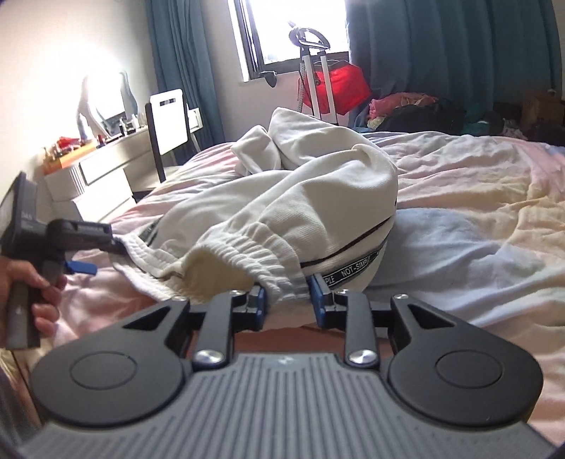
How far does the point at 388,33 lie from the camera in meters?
1.14

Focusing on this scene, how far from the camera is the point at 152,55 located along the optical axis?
1.73 meters

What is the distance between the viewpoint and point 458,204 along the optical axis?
347 mm

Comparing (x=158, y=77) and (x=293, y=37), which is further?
(x=158, y=77)

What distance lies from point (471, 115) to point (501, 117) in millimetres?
445

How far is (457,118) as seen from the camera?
95.9 cm

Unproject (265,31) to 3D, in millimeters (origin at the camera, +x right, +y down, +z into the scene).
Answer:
(-169, -1448, 1593)

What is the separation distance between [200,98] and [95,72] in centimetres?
90.7

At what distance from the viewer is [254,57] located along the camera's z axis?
5.651 feet

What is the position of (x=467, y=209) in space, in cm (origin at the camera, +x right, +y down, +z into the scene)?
(27.9, -2.1, 33.9)

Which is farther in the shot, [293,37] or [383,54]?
[383,54]

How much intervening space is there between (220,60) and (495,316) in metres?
2.16

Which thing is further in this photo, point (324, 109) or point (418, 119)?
point (324, 109)

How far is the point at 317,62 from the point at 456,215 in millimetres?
1161

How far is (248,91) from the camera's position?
5.831ft

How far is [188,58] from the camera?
1700mm

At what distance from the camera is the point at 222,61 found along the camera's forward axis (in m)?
1.71

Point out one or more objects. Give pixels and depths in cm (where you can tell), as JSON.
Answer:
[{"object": "black tape printed NOT-SIMPLE", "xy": [353, 270]}, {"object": "sweatpants", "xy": [318, 198]}, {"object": "waistband", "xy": [254, 247]}, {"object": "red bag", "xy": [337, 88], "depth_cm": 122.5}]
